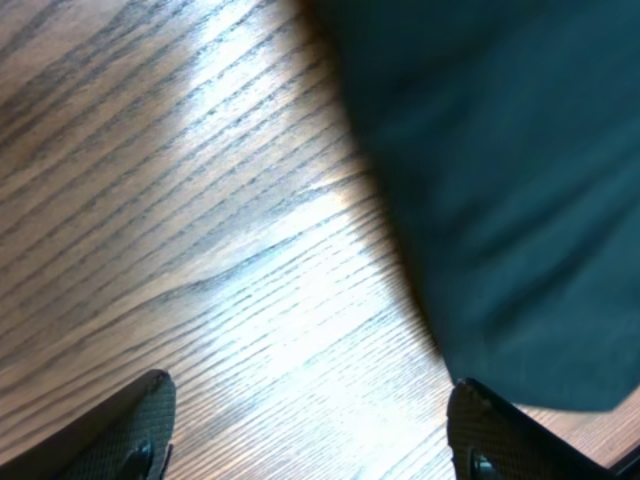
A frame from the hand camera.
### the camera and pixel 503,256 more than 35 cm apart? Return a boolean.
false

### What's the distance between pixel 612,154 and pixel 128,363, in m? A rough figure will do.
That's roughly 0.24 m.

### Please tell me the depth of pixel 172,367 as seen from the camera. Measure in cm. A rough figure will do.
Looks like 17 cm.

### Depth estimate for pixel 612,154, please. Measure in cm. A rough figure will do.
Close to 21 cm.

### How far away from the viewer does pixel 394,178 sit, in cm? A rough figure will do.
The depth is 18 cm.

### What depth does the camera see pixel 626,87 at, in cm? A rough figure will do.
The camera is 20 cm from pixel 626,87.

